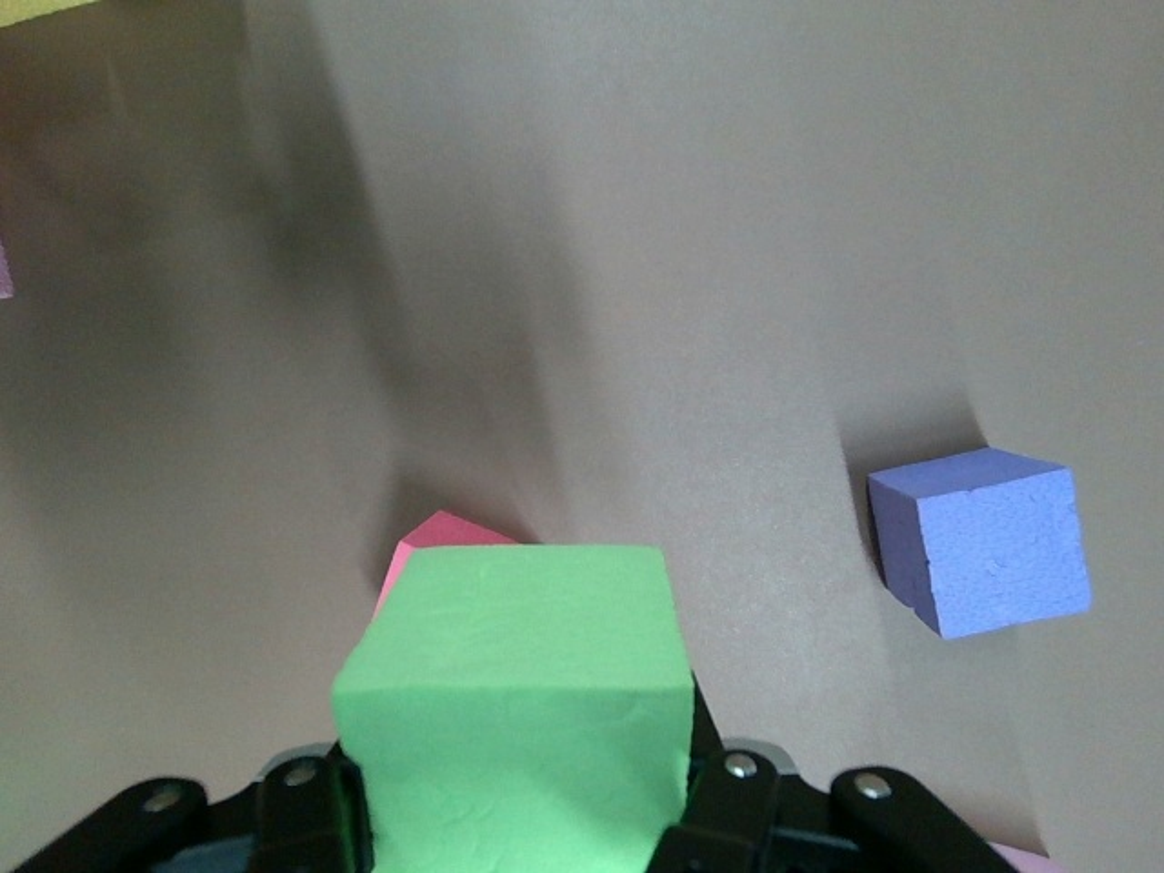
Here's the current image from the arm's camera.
The distance from the green block located at x=519, y=701 to the purple block located at x=983, y=541 is 22.8 cm.
The estimated depth of the green block located at x=519, y=701 from the camera is 11.2 cm.
The purple block located at x=983, y=541 has a width of 8.0 cm.
